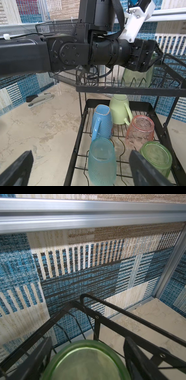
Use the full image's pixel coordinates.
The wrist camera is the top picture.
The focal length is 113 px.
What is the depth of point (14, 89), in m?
0.715
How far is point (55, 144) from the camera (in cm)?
44.8
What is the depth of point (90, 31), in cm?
22.3
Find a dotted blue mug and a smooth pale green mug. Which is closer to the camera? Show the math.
Dotted blue mug: at (102, 122), depth ≈ 37.8 cm
Smooth pale green mug: at (118, 108), depth ≈ 44.2 cm
Depths: 37.8 < 44.2
Answer: dotted blue mug
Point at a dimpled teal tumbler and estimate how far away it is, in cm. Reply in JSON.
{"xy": [101, 163], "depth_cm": 25.0}
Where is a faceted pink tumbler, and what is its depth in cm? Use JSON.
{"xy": [139, 130], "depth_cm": 33.8}
